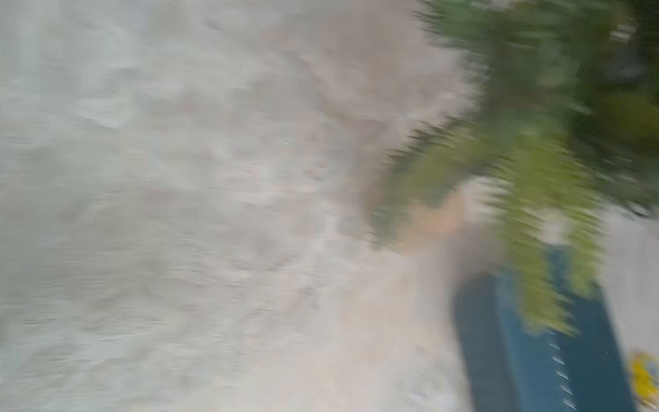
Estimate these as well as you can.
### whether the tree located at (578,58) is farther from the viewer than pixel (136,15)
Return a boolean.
false

